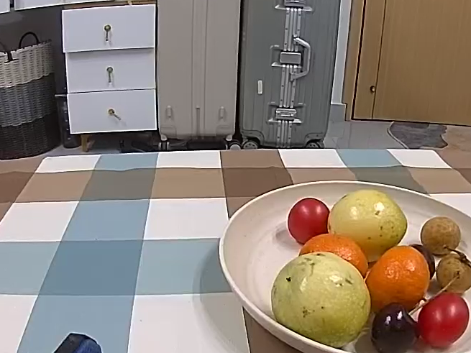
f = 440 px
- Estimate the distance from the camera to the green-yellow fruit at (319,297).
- 231 millimetres
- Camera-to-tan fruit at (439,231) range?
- 346 millimetres
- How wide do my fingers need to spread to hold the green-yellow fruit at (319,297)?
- 56 millimetres
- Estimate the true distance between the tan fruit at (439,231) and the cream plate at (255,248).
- 149 millimetres
